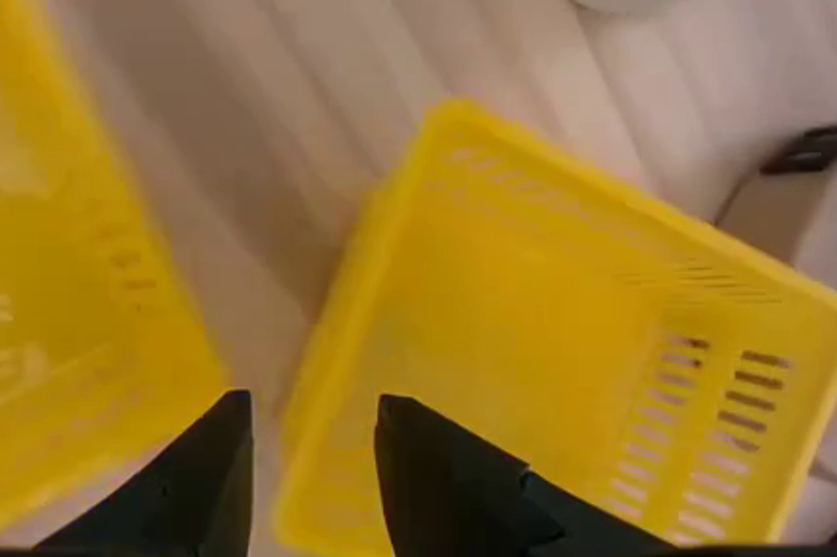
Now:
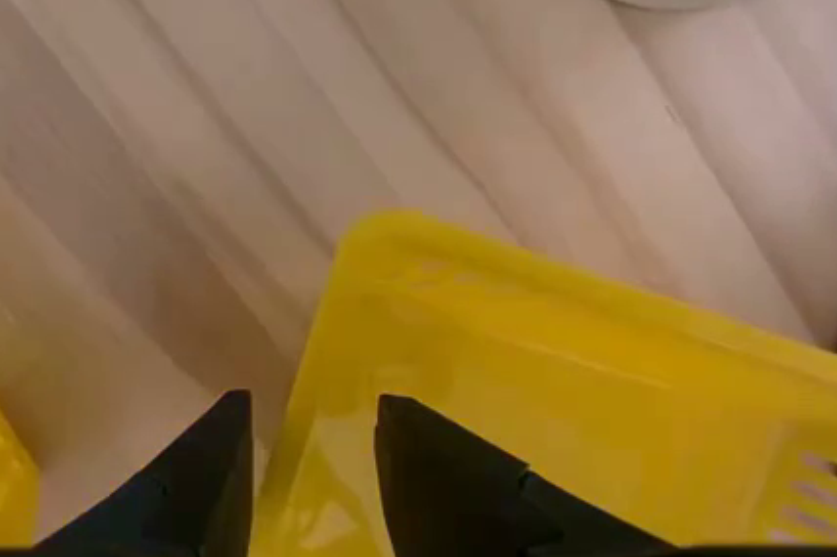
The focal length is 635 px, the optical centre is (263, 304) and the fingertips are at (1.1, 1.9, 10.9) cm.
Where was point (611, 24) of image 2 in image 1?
[573, 20]
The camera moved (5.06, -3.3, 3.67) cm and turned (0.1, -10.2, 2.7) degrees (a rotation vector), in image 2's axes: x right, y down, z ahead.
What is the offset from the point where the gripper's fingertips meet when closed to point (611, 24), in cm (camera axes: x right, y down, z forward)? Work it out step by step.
In image 1: (573, 20)
Lens distortion: small
With the camera's turn undone = (573, 20) rotated by (-0.1, 10.2, -2.7) degrees = (712, -29)
Disparity in x = 712 − 611 = 101 px
Pixels from centre = 712 − 263 = 449 px
Depth = (focal length × move right − pixels from centre × move ahead) ÷ disparity = (635 × 5.06 − 449 × 3.67) ÷ 101 = (3213.1 − 1647.83) ÷ 101 = 1565.27 ÷ 101 = 15.5 cm
Right of the camera = (x − centre x) × depth ÷ focal length = (611 − 263) × 15.5 ÷ 635 = 8.5 cm
Down from the camera = (y − centre y) × depth ÷ focal length = (24 − 304) × 15.5 ÷ 635 = -6.8 cm
Offset = (right, down, depth) − fingertips = (8.5, -6.8, 15.5) − (1.1, 1.9, 10.9) = (7.4, -8.7, 4.6) cm
Would closing now pinch that exact spot? no
